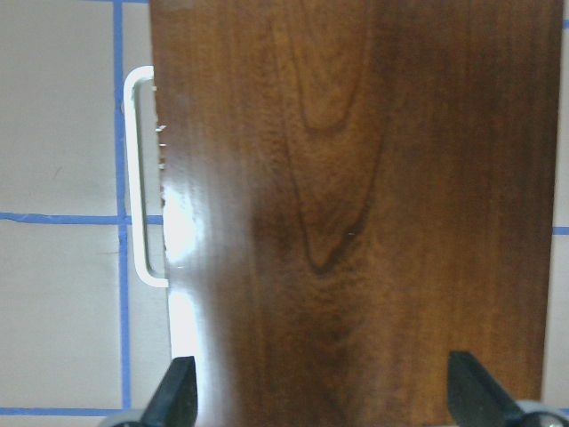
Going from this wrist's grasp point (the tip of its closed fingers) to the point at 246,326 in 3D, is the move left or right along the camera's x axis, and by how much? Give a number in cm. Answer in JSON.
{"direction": "left", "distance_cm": 3.7}

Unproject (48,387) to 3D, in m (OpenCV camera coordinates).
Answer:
(-0.256, 0.185, 0.442)

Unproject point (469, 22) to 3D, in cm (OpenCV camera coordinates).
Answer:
(10.1, -10.6, 22.7)

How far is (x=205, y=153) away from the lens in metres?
0.234

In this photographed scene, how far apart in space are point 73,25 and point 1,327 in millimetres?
311

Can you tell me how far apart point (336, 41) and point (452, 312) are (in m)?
0.174

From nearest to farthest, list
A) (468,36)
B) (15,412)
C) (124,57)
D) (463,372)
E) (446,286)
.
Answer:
(463,372)
(468,36)
(446,286)
(124,57)
(15,412)

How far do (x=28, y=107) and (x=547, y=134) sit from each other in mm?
427

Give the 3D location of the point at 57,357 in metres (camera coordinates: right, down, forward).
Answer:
(-0.243, 0.151, 0.436)

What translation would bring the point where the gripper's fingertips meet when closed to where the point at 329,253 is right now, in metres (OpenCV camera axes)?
(0.013, -0.035, 0.084)

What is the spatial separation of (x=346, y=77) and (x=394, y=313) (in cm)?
14.2

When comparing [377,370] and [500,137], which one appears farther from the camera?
[377,370]

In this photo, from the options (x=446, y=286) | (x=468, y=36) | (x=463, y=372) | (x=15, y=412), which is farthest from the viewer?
(x=15, y=412)

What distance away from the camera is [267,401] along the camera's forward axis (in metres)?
0.260

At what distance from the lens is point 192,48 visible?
0.225m

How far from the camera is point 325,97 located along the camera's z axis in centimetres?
23.0

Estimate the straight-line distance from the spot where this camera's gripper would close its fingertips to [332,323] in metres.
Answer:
0.094

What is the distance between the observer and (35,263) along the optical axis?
416 millimetres

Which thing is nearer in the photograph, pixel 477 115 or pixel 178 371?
pixel 178 371

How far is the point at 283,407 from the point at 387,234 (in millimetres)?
128

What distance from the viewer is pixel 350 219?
24.1 centimetres

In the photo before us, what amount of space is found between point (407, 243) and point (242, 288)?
10.2cm

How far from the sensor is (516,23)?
22.8 cm

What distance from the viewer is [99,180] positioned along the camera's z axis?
1.338 feet

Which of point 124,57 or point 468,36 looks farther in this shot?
point 124,57

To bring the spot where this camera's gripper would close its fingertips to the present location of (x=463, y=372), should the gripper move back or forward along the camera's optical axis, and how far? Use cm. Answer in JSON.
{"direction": "back", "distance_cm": 2.9}

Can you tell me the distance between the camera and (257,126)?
0.763ft
